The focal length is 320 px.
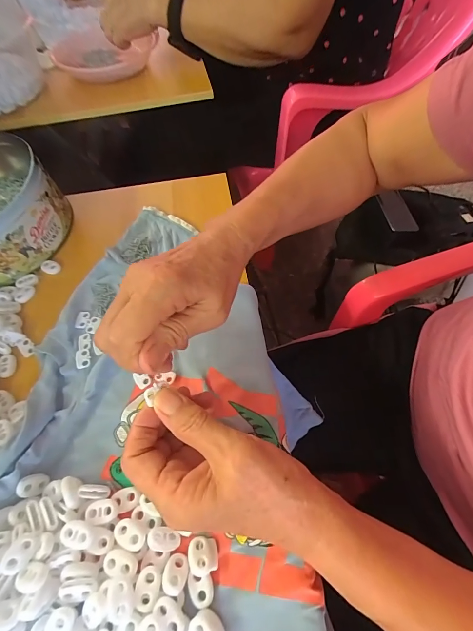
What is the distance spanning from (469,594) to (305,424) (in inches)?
8.18

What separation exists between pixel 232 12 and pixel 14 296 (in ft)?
1.673

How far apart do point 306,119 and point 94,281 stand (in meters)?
0.531

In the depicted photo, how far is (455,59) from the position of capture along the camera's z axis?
0.230 m

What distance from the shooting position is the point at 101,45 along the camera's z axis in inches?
26.42

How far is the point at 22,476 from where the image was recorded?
0.235 m

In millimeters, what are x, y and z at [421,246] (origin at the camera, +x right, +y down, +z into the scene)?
(350, -130, 607)

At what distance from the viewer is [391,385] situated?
377 mm

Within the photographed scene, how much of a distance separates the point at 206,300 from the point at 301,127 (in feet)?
1.876

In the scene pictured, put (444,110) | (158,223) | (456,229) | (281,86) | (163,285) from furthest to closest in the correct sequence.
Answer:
(281,86) → (456,229) → (158,223) → (444,110) → (163,285)

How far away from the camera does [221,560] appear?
21.6 centimetres

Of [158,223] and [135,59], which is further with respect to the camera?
[135,59]

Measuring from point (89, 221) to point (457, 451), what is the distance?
0.493 meters

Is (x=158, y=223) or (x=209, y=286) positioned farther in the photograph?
(x=158, y=223)

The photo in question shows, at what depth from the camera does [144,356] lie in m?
0.196

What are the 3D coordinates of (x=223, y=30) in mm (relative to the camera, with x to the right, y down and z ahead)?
(-21, -448, 505)

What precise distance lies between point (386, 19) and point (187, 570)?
83.9cm

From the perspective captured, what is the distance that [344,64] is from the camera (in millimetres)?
595

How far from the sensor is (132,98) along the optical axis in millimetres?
676

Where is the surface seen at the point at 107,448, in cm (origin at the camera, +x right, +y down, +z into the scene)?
(-10.4, 10.7, 25.8)

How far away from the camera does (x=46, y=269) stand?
0.358m

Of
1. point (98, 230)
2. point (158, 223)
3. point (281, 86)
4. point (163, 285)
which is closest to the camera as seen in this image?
point (163, 285)

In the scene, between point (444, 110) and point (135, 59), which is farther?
point (135, 59)
